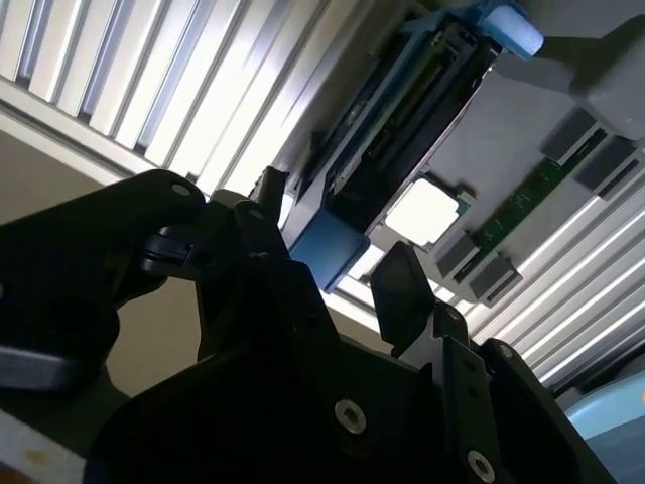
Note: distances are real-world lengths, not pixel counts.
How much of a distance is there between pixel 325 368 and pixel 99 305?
1.58 inches

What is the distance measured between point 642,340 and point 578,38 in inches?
13.68

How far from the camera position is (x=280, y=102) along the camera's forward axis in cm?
26.6

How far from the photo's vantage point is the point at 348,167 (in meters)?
0.131

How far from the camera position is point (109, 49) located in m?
0.253

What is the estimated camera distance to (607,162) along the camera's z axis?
0.260 metres

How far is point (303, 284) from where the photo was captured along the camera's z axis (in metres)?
0.091

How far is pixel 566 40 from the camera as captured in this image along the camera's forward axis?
148mm

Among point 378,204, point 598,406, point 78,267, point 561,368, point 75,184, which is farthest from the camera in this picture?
point 561,368

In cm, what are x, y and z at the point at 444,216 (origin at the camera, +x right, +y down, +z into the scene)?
(9.0, -1.7, 28.8)

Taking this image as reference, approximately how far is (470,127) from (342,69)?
0.093 meters

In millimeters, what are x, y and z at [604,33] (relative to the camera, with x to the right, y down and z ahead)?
(171, -124, 238)

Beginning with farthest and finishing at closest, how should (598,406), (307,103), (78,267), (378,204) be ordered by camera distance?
(598,406) → (307,103) → (378,204) → (78,267)

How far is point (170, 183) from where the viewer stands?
4.07 inches

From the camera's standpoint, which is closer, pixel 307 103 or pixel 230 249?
pixel 230 249

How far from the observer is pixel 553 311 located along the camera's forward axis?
13.86 inches

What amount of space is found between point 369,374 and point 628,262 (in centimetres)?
34.0

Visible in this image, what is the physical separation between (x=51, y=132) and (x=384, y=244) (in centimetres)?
25.8

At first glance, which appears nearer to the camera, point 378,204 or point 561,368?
point 378,204

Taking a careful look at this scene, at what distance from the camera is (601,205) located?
29.9 cm

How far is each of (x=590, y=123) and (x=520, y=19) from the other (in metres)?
0.191

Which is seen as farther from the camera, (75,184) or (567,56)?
(75,184)

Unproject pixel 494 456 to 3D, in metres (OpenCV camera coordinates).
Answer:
(0.031, 0.039, 0.071)
